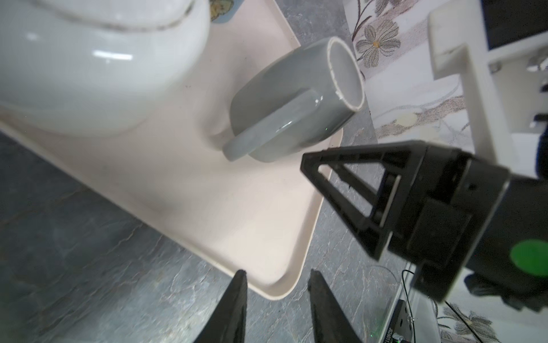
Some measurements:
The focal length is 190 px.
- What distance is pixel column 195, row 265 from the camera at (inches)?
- 5.6 in.
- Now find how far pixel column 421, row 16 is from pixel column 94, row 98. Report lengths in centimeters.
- 61.9 cm.
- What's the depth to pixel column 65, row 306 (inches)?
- 3.8 in.
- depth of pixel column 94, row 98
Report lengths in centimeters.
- 6.5 cm.
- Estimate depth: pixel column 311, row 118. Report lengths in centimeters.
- 13.6 cm.
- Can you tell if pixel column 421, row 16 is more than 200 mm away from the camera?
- Yes.
